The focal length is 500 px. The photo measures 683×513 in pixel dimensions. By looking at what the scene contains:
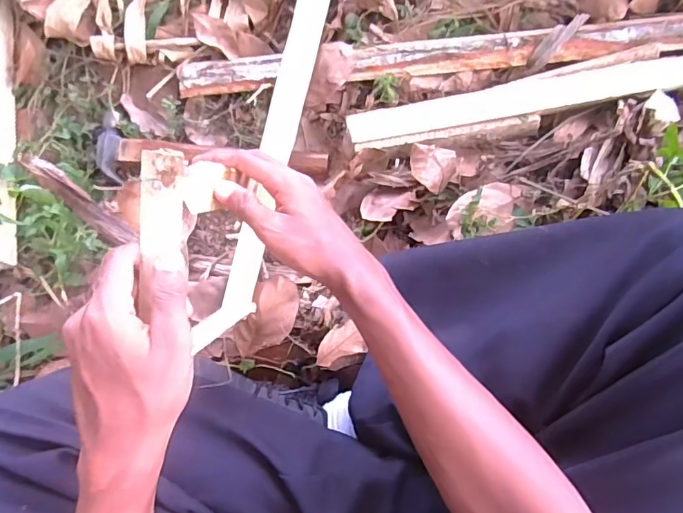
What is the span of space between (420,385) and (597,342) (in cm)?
12.5

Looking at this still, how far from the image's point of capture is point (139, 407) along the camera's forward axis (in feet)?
0.992

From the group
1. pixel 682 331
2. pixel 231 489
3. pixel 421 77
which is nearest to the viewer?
pixel 682 331

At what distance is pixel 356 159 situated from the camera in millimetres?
563

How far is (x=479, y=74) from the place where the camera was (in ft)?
1.840

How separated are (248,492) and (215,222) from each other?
0.321 m

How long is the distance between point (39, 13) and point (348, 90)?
1.193 feet

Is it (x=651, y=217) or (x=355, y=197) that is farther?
(x=355, y=197)

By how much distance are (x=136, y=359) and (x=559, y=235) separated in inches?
12.93

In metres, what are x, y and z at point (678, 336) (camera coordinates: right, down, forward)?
(0.211, 0.050, 0.293)

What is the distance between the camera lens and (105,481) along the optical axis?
0.300m

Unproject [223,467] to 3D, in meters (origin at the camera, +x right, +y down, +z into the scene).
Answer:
(-0.095, 0.172, 0.416)

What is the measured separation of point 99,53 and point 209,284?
0.991 ft

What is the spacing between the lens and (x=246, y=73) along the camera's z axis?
0.601 m

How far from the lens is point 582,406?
335 mm

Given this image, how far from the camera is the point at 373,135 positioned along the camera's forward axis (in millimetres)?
561

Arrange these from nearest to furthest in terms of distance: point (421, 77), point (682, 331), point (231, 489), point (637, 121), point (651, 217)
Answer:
point (682, 331) → point (651, 217) → point (231, 489) → point (637, 121) → point (421, 77)

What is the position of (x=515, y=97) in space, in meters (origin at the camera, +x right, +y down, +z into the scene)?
(0.195, -0.177, 0.540)

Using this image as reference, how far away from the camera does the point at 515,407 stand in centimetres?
37.6

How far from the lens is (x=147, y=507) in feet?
1.017

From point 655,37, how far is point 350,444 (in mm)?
537

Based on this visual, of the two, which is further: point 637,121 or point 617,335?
point 637,121

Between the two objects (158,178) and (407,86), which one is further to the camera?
(407,86)
